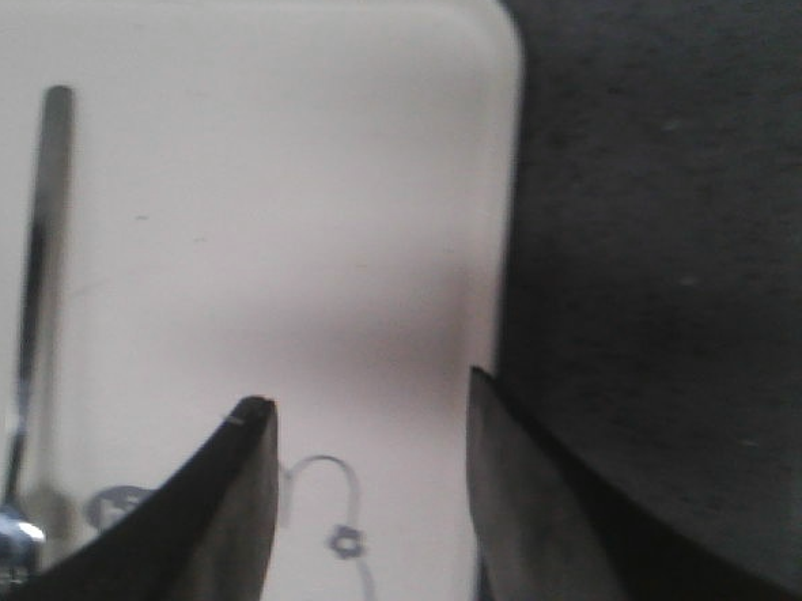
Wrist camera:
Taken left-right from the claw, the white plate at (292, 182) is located 2.7 cm to the left.
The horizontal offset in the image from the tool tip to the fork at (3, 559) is 11.4 cm to the left.
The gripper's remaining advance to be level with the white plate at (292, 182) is 12.1 cm.
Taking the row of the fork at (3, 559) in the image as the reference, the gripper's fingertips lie above it.
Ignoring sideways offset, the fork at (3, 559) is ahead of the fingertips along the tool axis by 6.3 cm.
